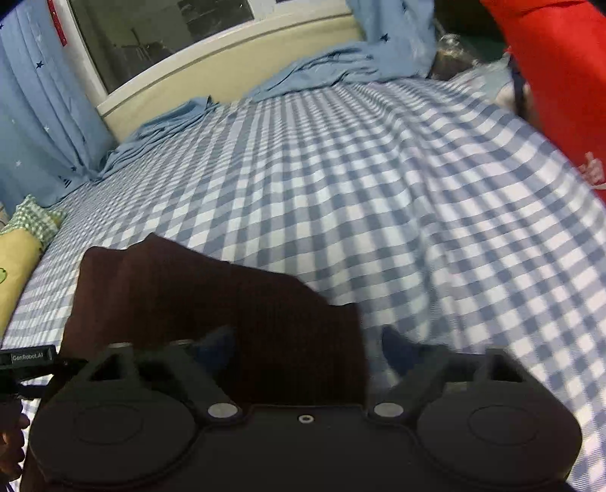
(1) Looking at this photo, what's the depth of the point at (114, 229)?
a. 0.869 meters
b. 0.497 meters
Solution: b
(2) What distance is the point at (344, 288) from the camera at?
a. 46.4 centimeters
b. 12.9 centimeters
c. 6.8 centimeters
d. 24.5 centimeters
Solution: d
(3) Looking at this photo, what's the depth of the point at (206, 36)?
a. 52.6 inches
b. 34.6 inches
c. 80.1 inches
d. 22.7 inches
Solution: b
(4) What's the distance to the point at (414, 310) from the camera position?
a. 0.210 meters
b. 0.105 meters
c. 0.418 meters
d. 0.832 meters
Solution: a
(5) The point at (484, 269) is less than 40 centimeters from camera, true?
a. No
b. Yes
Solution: b
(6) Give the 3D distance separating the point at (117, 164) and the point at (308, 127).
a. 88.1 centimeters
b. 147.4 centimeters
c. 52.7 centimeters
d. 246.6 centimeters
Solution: a
